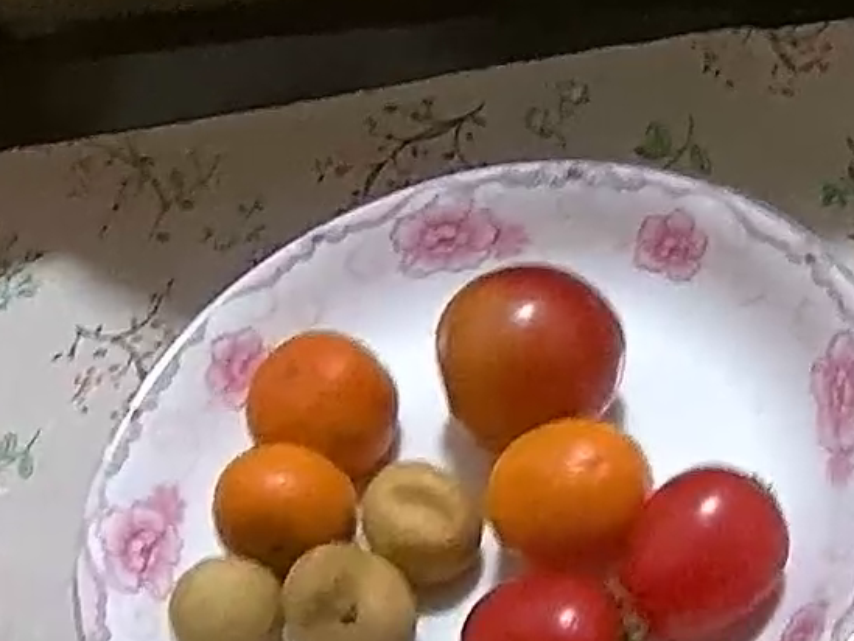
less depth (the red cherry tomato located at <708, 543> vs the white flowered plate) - the red cherry tomato
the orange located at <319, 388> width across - 3.5 centimetres
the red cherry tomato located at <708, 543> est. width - 3.2 centimetres
